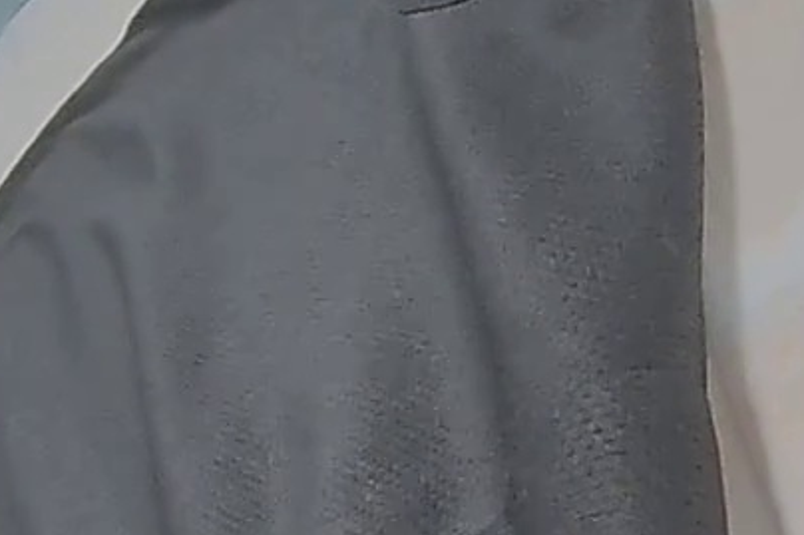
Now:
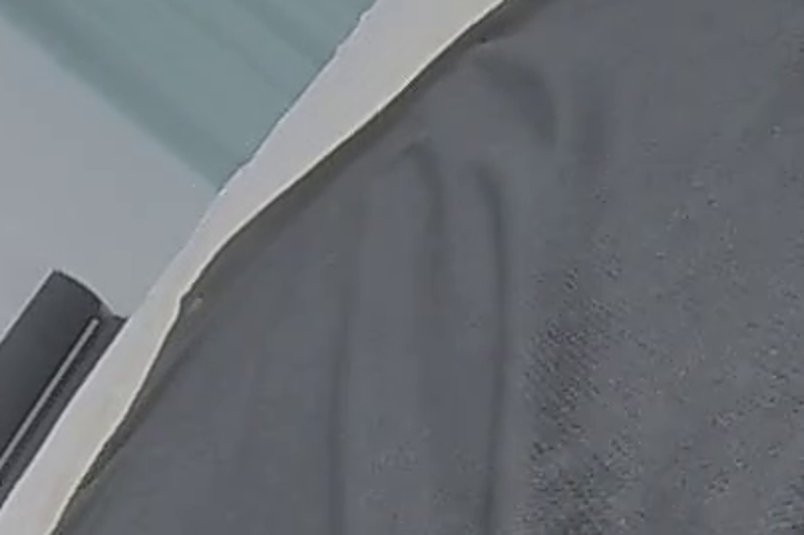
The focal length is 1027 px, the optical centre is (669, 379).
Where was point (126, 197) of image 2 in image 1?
out of view
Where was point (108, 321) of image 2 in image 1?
out of view
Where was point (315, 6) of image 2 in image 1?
out of view
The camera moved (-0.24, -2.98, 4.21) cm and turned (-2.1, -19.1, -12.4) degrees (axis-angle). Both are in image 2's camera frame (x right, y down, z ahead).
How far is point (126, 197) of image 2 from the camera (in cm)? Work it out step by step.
Same point in image 1: out of view, so can't triangulate
Depth ≈ 241.0 cm
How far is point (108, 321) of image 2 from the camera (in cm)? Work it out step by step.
Same point in image 1: out of view, so can't triangulate
Depth ≈ 230.4 cm
